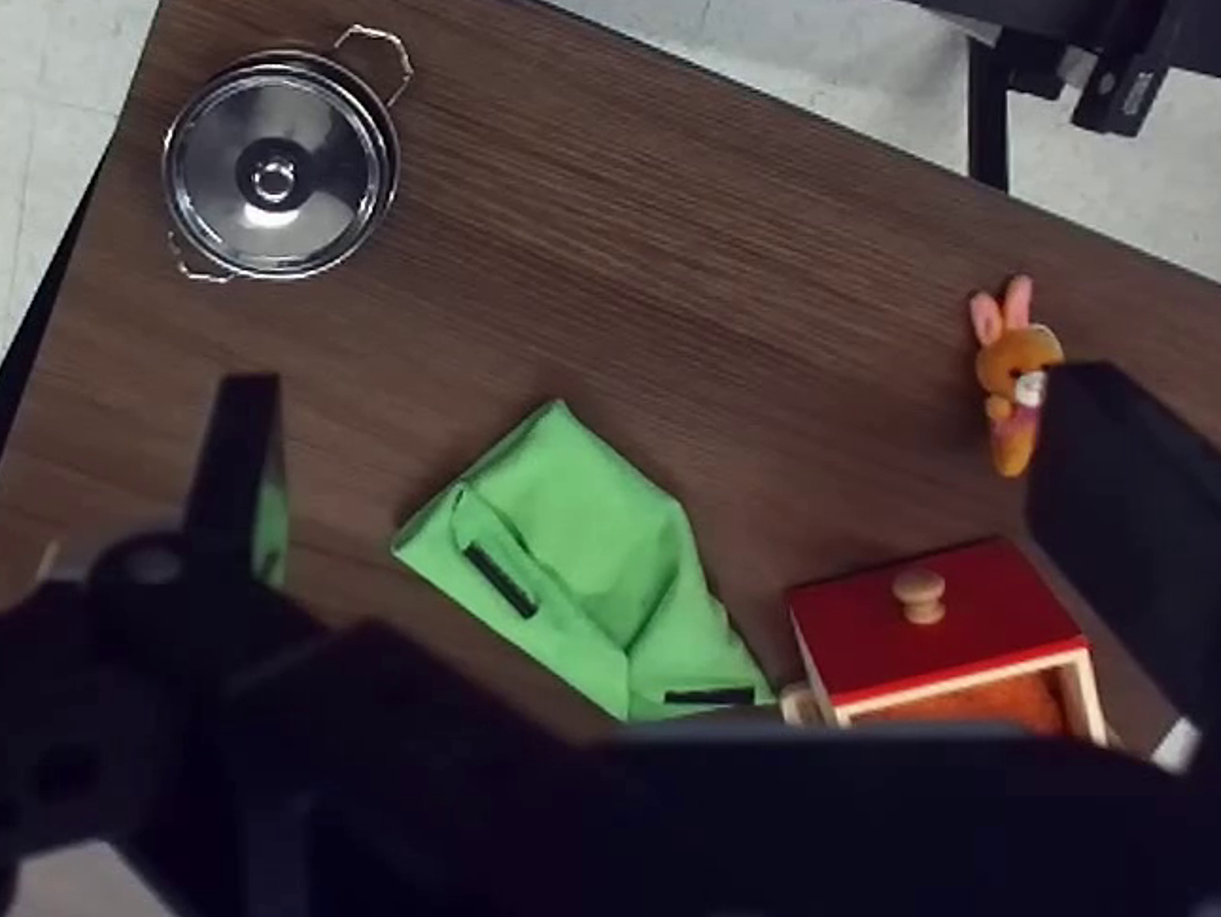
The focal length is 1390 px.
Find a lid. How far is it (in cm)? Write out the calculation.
Location: (275, 150)
Endpoints: (198, 249), (352, 95)
Span in pixels = sqrt((352 - 198)^2 + (249 - 95)^2) = 218 px
Real span: about 9.4 cm
Distance = focal length * real span / span in pixels = 1390 * 9.4 / 218 = 59.9 cm
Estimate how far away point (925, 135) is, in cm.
136.1
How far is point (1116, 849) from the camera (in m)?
0.081
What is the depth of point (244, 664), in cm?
9.5
